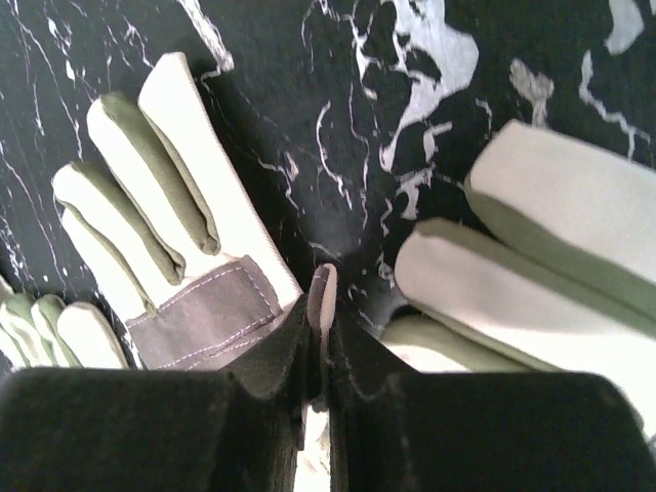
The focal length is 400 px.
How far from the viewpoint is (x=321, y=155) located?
0.158m

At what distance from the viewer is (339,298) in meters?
0.173

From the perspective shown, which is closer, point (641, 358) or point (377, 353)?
point (377, 353)

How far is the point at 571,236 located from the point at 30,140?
11.28 inches

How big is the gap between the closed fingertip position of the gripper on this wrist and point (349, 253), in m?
0.026

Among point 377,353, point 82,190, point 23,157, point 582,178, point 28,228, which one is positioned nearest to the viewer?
point 377,353

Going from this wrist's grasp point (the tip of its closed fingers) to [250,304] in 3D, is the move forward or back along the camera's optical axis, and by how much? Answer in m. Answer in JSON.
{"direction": "forward", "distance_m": 0.022}

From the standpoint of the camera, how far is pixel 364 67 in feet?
0.461

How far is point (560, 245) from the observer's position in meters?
0.120

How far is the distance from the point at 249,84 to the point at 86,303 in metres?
0.183

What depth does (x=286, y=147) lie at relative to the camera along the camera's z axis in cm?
16.3

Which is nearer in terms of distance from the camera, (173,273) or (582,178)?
(582,178)

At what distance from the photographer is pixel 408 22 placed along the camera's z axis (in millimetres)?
130

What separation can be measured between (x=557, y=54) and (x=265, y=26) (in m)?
0.102

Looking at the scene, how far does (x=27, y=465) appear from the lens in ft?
0.094

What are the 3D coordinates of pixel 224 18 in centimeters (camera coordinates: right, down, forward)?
(-4.1, -9.3, 15.9)

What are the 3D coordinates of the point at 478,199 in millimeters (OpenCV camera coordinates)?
(47, -16, 125)

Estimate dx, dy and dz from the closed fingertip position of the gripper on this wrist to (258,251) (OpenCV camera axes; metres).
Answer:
(-0.026, -0.019, 0.015)

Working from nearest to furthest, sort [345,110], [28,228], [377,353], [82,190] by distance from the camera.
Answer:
[377,353]
[345,110]
[82,190]
[28,228]

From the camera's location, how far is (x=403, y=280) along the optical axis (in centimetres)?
14.4

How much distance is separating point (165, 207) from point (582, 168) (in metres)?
0.159

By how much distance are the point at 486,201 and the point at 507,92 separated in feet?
0.113

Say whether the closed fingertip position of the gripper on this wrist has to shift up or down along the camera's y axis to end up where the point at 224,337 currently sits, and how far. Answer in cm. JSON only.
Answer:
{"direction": "down", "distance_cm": 2.0}

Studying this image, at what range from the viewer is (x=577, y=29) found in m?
0.112

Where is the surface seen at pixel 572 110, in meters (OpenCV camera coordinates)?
(0.072, -0.041, 0.118)

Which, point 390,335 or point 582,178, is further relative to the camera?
point 390,335

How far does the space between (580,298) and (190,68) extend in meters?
0.174
